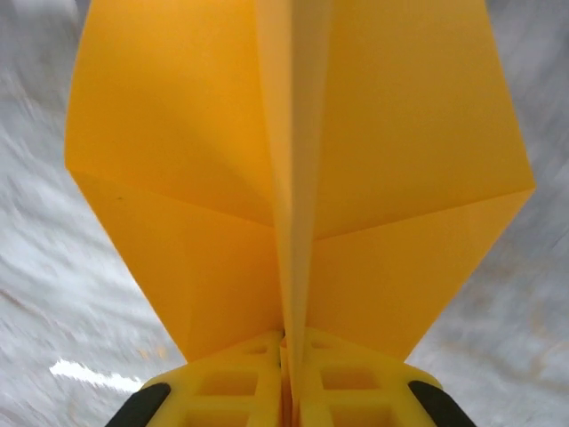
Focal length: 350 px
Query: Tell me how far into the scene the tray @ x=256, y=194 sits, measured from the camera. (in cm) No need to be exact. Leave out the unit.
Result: not in frame
Query: In this picture, how far from the camera is the plane @ x=178, y=151, in cm? No need to be exact. Leave out the unit.
Result: 7
Query: Range to pixel x=121, y=153, in cm? No need to be exact. Leave out the unit.
Result: 7
Query: how far pixel x=2, y=204 from pixel x=319, y=275
(in cm) No need to be exact. Leave out the unit.
Result: 12
